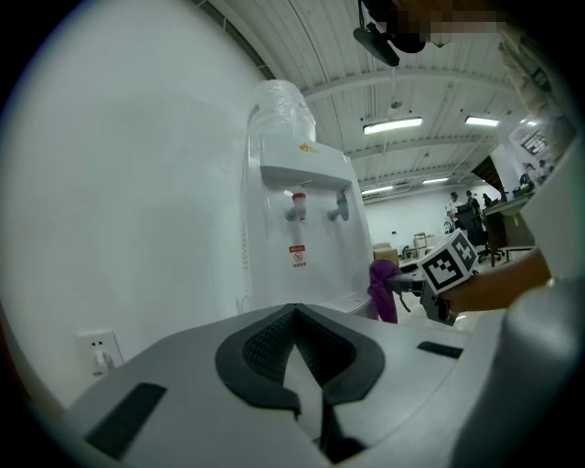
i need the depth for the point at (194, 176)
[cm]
38.6

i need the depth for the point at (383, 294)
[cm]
26.0

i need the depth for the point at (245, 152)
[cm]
26.6

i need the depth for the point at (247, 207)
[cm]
22.8

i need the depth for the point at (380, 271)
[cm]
29.0

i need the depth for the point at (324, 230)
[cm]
31.7

